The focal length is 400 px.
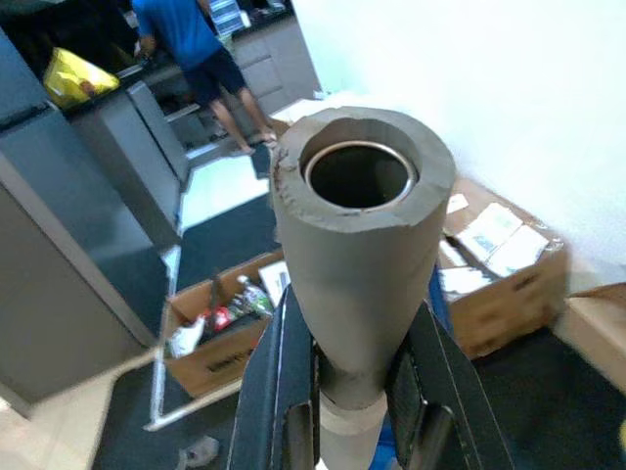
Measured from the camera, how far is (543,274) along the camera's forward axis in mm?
851

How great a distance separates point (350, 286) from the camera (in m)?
0.06

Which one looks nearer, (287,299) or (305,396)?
(305,396)

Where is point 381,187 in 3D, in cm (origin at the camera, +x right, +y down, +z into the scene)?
(1.2, -0.8, 7.1)

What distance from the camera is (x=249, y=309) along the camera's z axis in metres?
1.32

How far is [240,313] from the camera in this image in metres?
1.31

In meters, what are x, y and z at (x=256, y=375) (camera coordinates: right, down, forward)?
(-0.011, 0.027, 0.072)

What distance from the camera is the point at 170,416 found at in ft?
3.88

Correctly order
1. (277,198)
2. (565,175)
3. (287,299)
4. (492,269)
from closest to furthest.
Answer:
(277,198) < (287,299) < (565,175) < (492,269)

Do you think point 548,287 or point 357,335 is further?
point 548,287

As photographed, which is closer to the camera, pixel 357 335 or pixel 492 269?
pixel 357 335

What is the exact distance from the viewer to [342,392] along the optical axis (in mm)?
86

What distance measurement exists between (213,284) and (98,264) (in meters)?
0.37

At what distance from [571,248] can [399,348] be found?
0.91 m

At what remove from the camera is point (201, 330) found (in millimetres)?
1266

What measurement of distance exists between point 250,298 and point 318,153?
129.4 centimetres

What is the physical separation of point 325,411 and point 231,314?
1270mm

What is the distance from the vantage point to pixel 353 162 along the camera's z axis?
7.0 cm

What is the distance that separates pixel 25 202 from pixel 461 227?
3.964 feet

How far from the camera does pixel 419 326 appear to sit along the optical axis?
0.08 metres

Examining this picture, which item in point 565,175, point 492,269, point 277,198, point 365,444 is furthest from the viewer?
point 492,269

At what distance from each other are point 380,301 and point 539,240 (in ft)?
3.05

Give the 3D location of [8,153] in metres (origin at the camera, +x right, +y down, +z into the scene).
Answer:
(-0.847, -0.212, 1.096)
